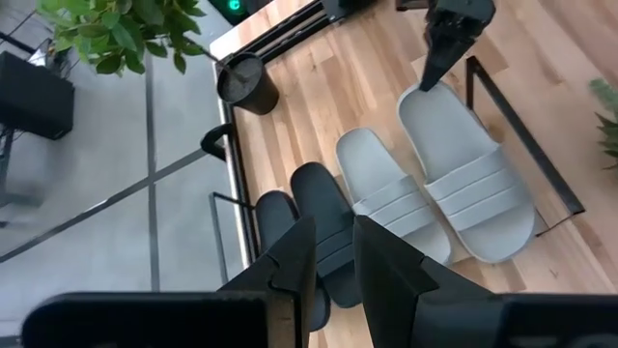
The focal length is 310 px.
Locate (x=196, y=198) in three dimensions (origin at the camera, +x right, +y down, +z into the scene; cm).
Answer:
(-74.9, 14.4, 203.7)

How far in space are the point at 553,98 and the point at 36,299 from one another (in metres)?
3.525

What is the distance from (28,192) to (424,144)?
4006mm

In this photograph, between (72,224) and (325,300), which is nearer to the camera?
(325,300)

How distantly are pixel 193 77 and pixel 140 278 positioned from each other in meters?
1.515

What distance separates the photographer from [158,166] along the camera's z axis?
230.6 cm

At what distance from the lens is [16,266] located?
2.811m

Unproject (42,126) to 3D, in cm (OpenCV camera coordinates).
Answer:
(-252.7, -47.3, 290.1)

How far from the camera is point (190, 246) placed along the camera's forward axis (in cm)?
193.8

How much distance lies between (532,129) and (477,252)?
22.5 cm

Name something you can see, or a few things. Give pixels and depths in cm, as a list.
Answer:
- black slides (323,217): 51.2 cm

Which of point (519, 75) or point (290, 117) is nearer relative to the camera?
point (519, 75)

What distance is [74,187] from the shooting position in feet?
9.058

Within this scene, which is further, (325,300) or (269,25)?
(269,25)

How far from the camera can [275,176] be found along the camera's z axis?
676 mm

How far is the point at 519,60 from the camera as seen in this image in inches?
20.46

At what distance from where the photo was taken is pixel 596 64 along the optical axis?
468mm

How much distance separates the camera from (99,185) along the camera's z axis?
2593 millimetres
